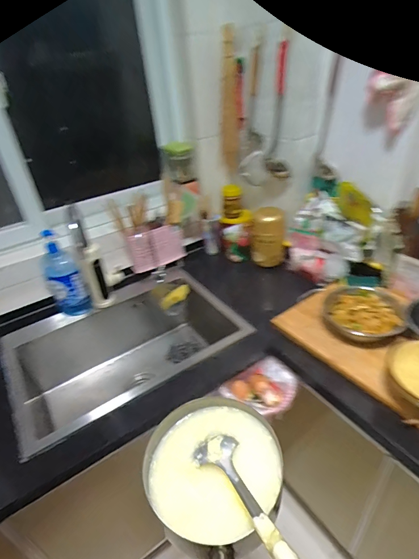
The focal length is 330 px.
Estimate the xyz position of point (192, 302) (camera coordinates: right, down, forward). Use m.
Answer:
(-0.059, 0.081, 1.163)

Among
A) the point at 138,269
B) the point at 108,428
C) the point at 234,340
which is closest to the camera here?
the point at 108,428

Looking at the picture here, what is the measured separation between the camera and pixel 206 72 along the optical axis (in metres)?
1.036

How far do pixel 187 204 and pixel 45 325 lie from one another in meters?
0.575

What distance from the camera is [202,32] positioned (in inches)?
38.22

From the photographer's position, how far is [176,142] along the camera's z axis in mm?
1111

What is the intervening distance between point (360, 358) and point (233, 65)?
2.953 ft

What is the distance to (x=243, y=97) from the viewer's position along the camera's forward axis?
102.8 centimetres

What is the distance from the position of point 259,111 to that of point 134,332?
80.2cm

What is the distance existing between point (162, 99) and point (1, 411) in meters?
1.032

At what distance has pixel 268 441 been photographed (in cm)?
49.0

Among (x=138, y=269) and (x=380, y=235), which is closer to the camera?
(x=380, y=235)

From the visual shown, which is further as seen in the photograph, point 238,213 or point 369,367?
point 238,213

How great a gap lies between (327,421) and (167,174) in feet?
3.864

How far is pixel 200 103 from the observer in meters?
1.076

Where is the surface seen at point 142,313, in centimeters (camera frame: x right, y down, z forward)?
(-22.2, 11.3, 108.9)

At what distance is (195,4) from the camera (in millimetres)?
933

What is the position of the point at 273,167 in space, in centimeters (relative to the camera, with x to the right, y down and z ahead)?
(19.7, -34.3, 101.1)

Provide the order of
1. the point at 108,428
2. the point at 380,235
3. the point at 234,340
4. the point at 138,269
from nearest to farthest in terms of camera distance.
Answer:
the point at 108,428
the point at 234,340
the point at 380,235
the point at 138,269

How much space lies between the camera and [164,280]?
1.081m

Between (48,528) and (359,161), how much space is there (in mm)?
1285

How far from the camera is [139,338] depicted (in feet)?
3.678

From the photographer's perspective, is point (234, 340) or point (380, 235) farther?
point (380, 235)
